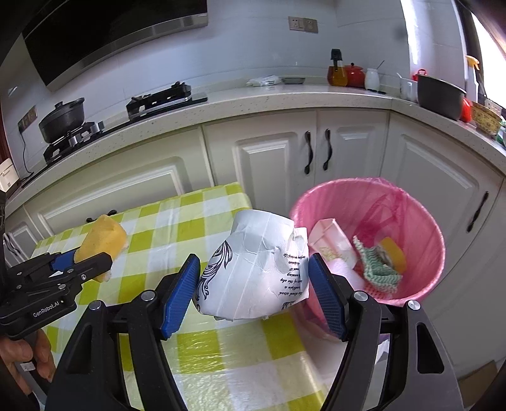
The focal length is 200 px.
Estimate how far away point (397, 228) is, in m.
0.29
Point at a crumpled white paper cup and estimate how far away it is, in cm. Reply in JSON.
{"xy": [253, 269], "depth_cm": 9.9}
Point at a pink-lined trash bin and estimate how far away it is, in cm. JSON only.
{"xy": [421, 221], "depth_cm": 23.1}
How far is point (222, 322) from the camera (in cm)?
21.7
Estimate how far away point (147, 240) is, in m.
0.35
